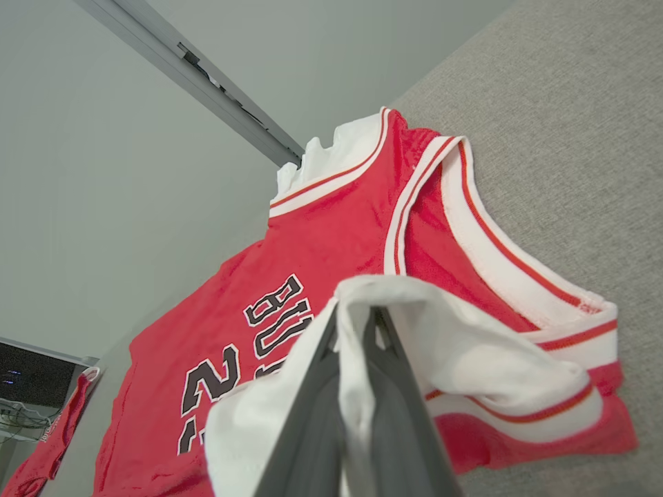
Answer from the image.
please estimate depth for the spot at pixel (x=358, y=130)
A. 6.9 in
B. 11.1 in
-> B.
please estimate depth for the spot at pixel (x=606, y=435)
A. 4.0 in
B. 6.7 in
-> A.
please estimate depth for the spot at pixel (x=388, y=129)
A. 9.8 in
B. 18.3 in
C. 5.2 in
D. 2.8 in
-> A.
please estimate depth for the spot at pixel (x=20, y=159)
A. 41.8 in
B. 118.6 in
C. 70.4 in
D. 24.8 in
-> D.
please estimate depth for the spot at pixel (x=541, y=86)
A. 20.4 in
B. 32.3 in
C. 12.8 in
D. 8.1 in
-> D.
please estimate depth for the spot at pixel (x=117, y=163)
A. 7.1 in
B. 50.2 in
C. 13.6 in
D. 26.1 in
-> D.
